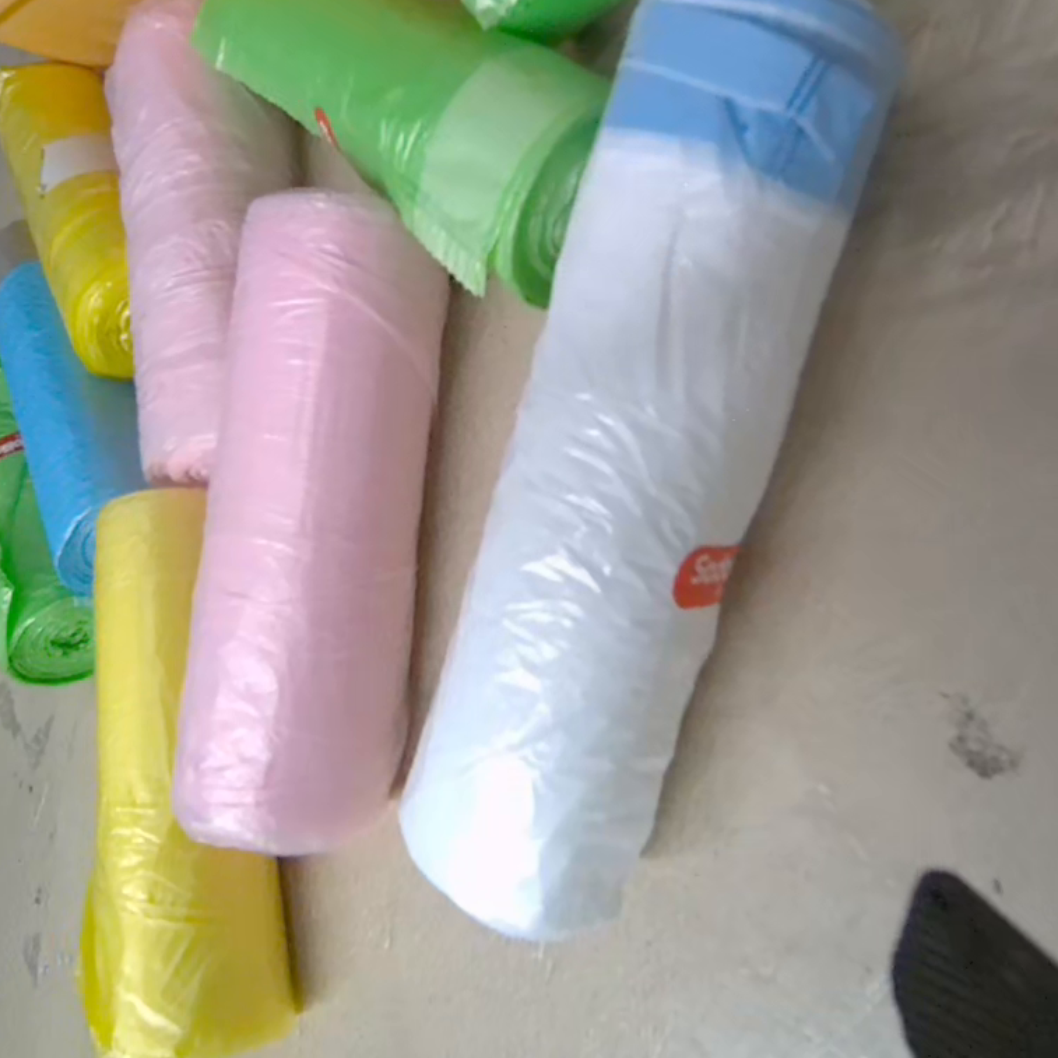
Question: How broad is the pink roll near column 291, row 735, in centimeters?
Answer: 4.9

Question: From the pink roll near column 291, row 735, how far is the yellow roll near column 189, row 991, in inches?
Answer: 2.9

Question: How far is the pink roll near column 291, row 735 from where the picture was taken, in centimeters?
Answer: 20.4

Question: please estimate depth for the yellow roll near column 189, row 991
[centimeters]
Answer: 22.7

